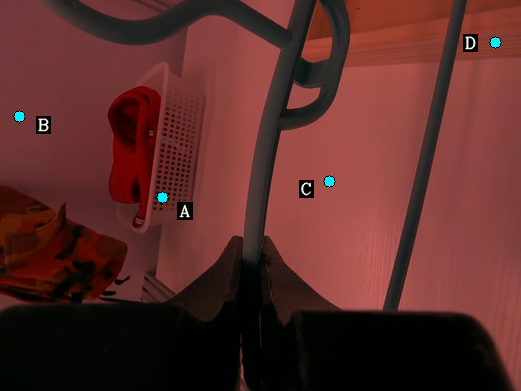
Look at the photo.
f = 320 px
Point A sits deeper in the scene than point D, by 15.4 inches.
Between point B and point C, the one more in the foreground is point C.
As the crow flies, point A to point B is 15.4 inches.
